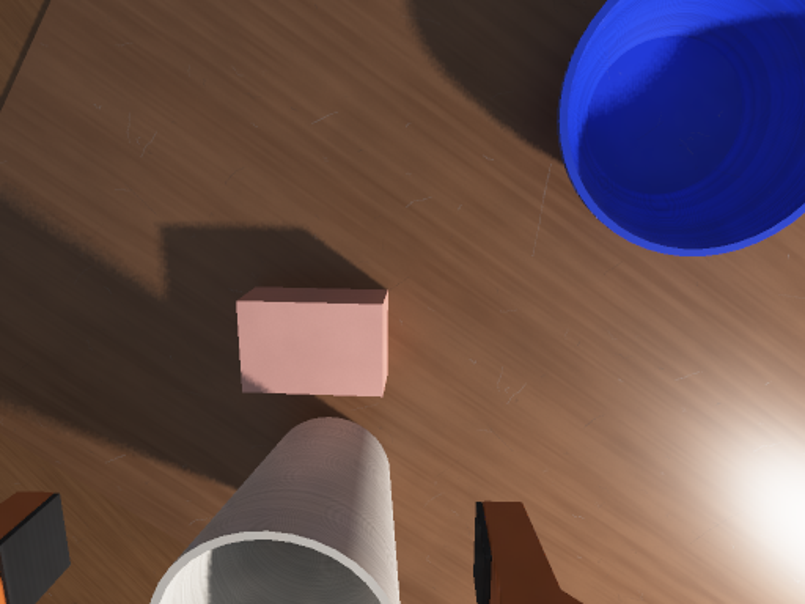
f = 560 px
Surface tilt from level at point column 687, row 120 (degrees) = 0
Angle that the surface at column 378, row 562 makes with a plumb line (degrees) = 7
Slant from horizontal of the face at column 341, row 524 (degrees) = 83
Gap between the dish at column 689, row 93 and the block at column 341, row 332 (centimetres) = 8.8
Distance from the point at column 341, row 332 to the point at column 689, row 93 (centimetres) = 17.4
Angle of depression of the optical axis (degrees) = 75
